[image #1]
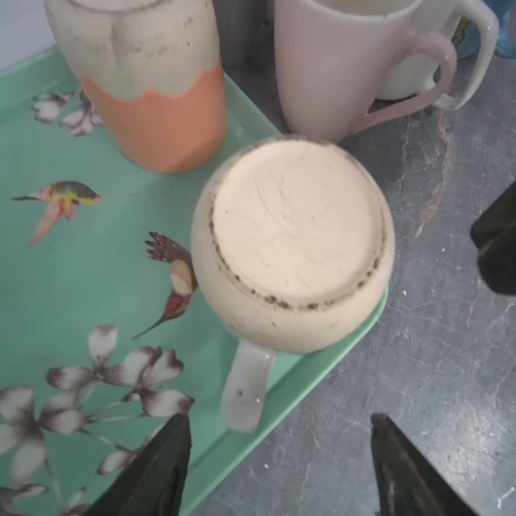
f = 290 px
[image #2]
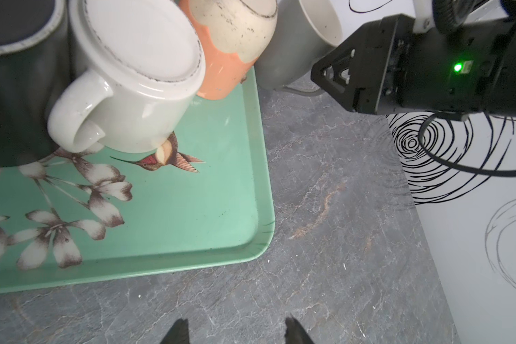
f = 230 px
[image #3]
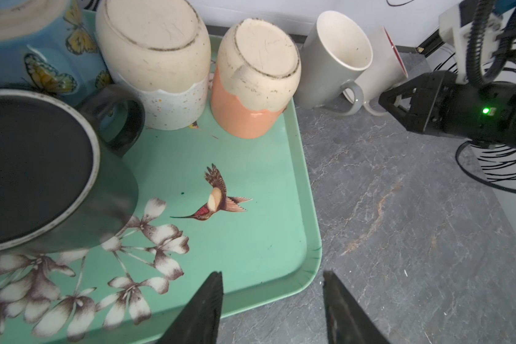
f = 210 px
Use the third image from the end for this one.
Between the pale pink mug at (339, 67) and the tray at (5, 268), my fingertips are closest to the pale pink mug.
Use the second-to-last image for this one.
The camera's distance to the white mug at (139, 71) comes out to 13.2cm.
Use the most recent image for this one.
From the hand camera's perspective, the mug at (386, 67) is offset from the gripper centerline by 6.6cm up.
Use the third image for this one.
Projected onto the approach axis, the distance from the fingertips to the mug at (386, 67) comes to 27.1cm.
